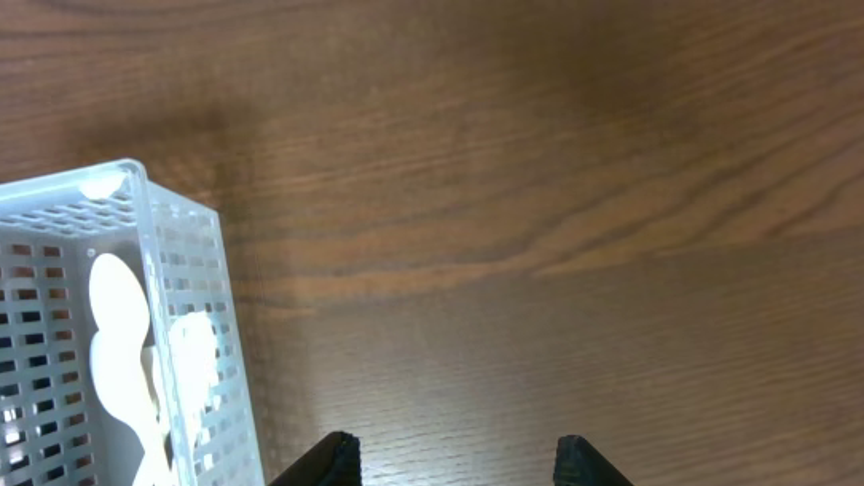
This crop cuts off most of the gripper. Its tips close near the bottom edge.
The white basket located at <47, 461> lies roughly 31.9 cm from the fingertips.
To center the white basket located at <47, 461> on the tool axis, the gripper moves 23.8 cm to the left and 14.6 cm down.
